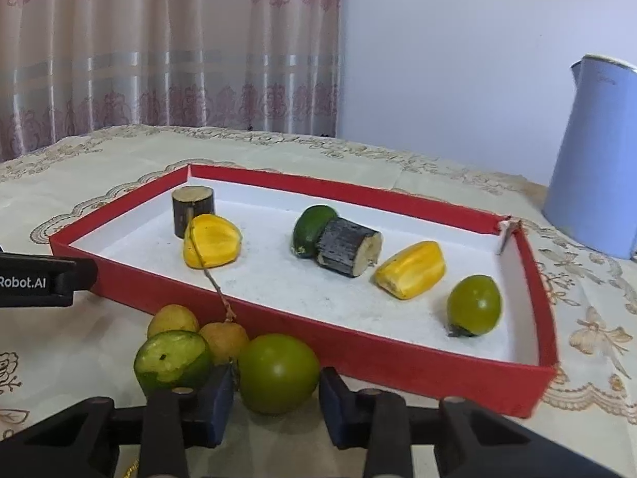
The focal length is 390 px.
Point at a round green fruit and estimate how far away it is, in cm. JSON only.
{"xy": [279, 371], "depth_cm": 13.6}
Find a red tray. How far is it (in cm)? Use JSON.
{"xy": [377, 339], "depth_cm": 16.3}
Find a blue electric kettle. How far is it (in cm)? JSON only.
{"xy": [601, 196], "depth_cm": 32.0}
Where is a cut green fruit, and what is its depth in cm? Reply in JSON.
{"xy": [170, 359], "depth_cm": 15.3}
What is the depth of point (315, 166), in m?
0.507
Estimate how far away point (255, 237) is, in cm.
31.2
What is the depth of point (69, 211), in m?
0.369
